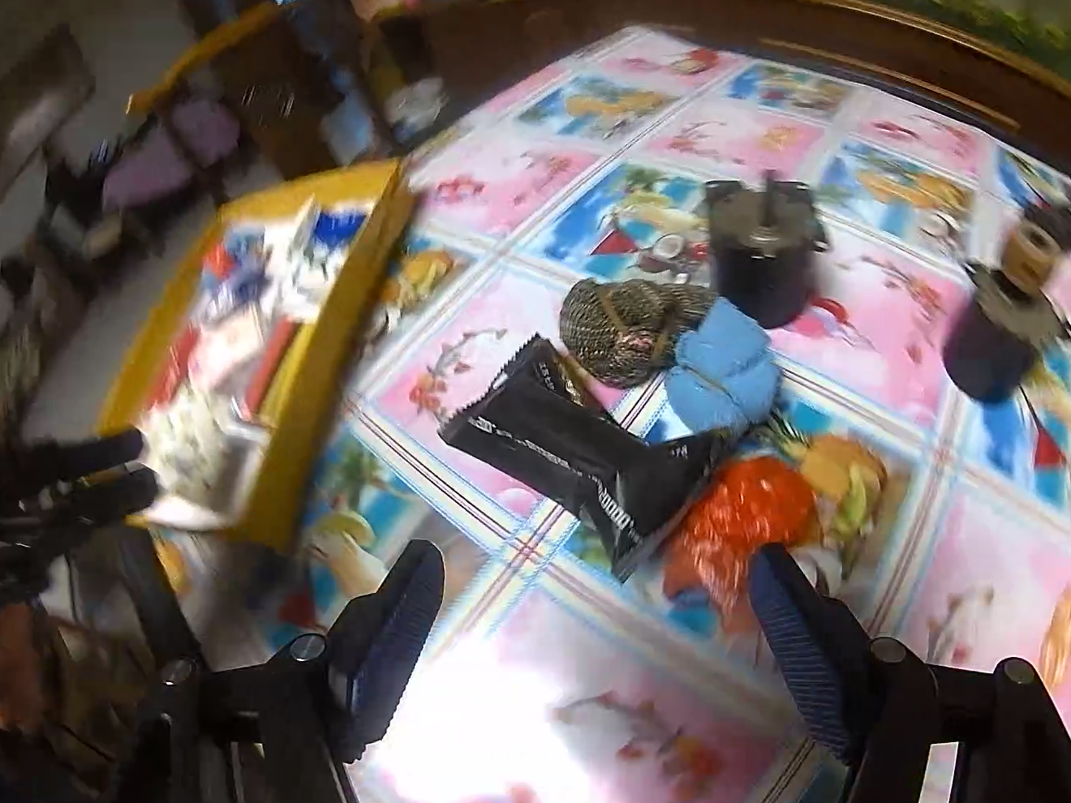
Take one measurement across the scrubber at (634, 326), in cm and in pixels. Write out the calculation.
True size ≈ 5.5 cm
Edges: (631, 387), (638, 280)
Apparent size = √((638 - 631)² + (387 - 280)²) = 107 px
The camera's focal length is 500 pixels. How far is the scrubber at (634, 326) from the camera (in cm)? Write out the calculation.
Depth = focal length × true size / apparent size = 500 × 5.5 / 107 = 25.7 cm
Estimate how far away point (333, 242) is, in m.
0.318
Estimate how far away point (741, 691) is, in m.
0.175
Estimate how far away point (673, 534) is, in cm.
18.8
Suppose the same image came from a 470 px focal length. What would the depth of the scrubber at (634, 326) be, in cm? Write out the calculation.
Depth = focal length × true size / apparent size = 470 × 5.5 / 107 = 24.2 cm
